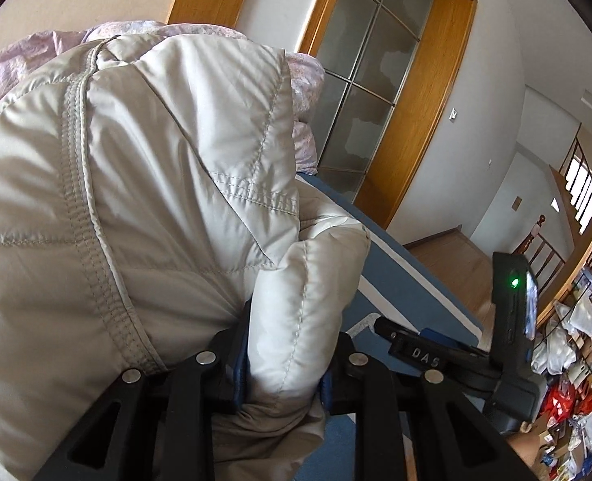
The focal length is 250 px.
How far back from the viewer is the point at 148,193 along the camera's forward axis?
0.08 meters

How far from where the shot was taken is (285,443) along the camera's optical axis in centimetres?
7.2

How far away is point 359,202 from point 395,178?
0.33 metres

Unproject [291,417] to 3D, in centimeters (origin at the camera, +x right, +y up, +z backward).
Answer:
(-0.1, -6.3, -7.3)

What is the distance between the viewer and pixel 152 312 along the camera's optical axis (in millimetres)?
81

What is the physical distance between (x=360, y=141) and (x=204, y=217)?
1.46 m

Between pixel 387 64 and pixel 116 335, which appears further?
pixel 387 64

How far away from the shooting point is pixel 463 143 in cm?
149.0

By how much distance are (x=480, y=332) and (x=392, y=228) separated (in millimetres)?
1348

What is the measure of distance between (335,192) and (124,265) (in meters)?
0.55

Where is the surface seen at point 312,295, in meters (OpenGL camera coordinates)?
(0.005, -0.017, -0.074)

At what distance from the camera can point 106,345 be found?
2.54 inches

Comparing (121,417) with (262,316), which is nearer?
(121,417)

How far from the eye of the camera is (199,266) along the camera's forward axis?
9.2 cm

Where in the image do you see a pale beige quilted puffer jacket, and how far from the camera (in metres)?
[124, 212], 0.078 metres

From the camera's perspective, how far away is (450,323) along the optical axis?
326 millimetres

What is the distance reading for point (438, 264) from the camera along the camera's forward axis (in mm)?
2024

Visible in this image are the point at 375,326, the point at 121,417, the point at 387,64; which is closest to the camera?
the point at 121,417
